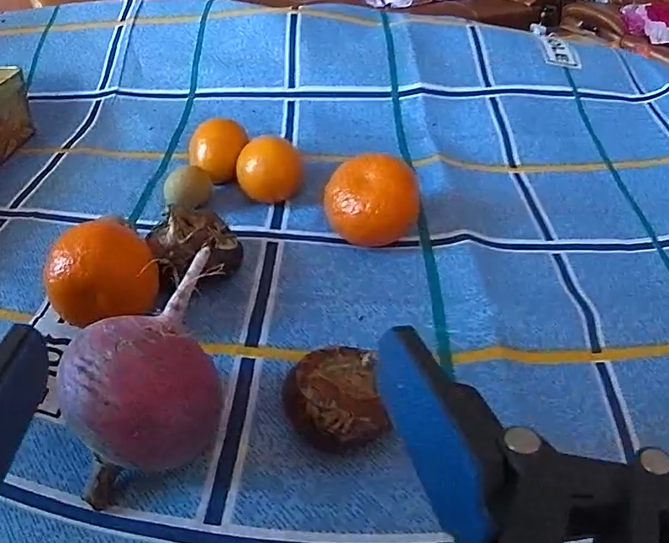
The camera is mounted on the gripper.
Input: For this image, determine the depth of the surface at 10,179. (Unit: mm) A rough figure will do. Answer in JSON.
Output: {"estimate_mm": 286}
Input: What distance is the surface at 209,131 from the camera at, in mm? A rough figure will do. Answer in JSON.
Output: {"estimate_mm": 288}
Input: hey which is further back, the surface at 234,540 or the surface at 275,41
Answer in JSON.
Output: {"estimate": "surface at 275,41"}
Input: From this vantage point, how far off is the surface at 125,370, in mm? A rough figure will do. Answer in JSON.
Output: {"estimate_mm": 133}
